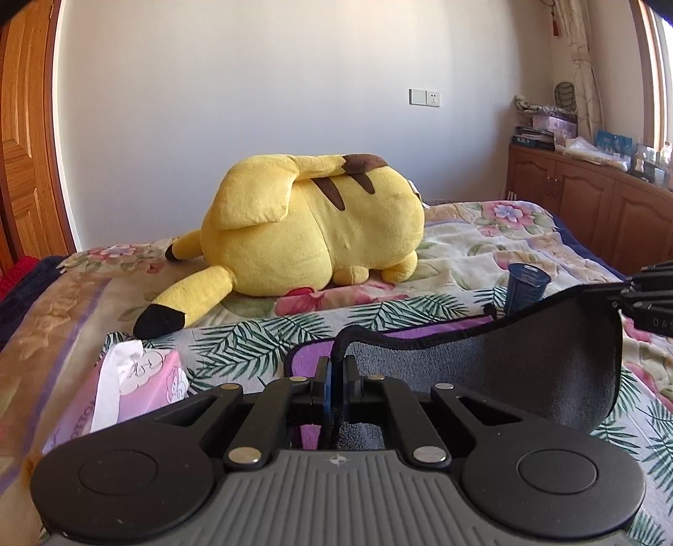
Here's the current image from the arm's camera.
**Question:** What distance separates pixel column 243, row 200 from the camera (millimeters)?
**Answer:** 383 mm

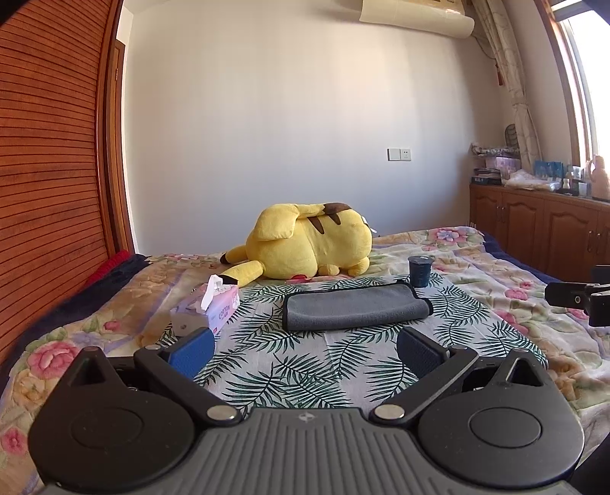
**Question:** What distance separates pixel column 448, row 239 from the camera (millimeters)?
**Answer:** 1022 mm

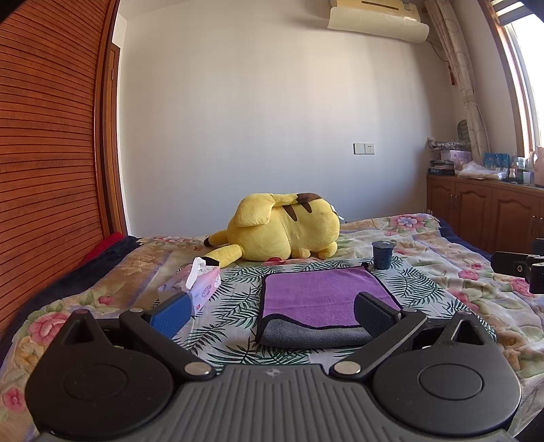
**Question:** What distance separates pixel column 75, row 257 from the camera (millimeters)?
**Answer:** 615 mm

